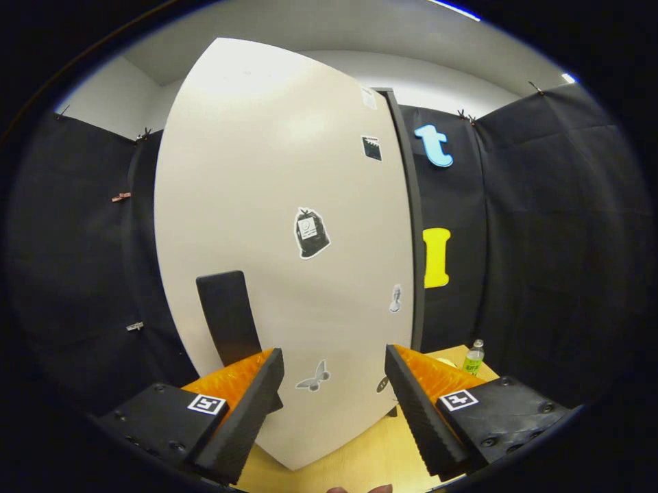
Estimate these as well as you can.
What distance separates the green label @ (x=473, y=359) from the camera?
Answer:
0.525 meters
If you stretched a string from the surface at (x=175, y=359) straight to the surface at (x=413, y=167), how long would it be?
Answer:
1.284 meters
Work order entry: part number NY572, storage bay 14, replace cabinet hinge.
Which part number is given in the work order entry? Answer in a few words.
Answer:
Part number NY572
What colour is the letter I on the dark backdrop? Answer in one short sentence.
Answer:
The letter I is yellow.
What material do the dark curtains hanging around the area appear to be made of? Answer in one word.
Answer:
Fabric
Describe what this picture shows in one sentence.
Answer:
A wide-angle view from a gripper with black and orange fingers shows a pale door-like panel with a black handle and several stickers, with dark curtains, large letters and a small bottle around it.
